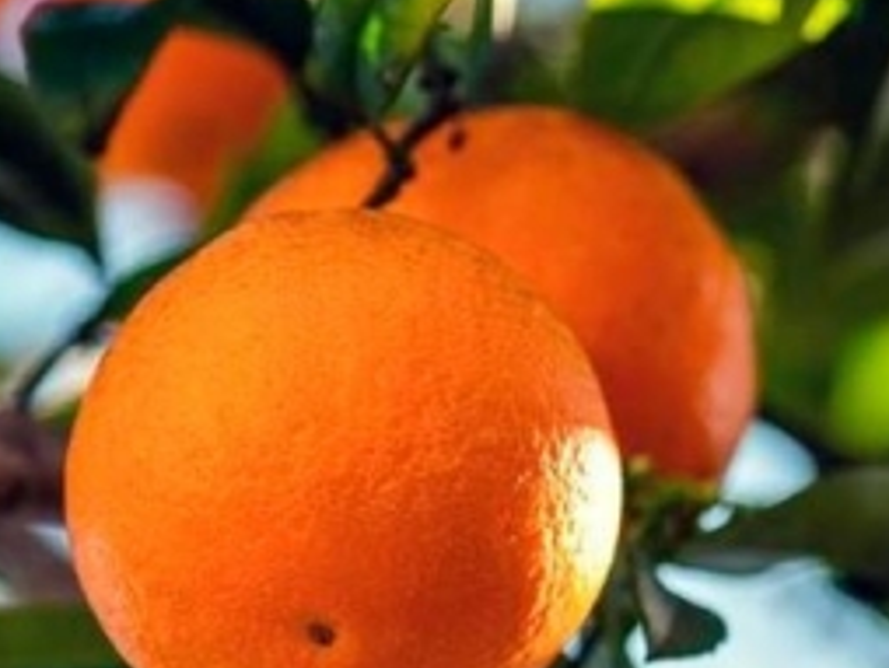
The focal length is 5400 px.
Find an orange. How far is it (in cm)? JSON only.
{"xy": [341, 480], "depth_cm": 66.6}
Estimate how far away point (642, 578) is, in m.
0.737
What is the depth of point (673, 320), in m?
0.756
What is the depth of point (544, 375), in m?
0.678
